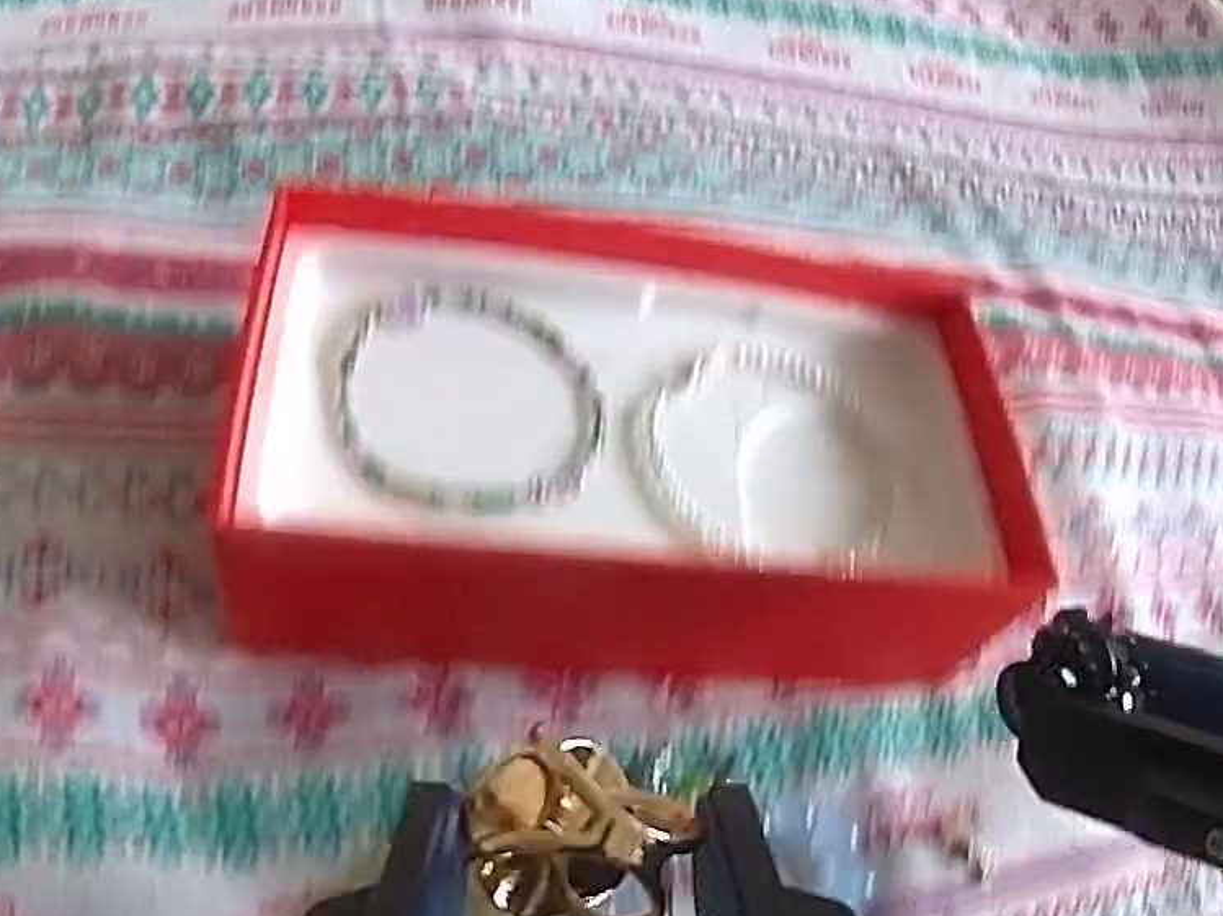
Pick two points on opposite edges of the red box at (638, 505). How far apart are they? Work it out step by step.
Actual span ≈ 10.8 cm
Edges: (622, 674), (666, 222)
Span in the image = sqrt((666 - 622)^2 + (674 - 222)^2) = 454 px
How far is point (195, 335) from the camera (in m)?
0.247
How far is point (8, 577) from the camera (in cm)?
19.4
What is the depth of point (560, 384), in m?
0.226
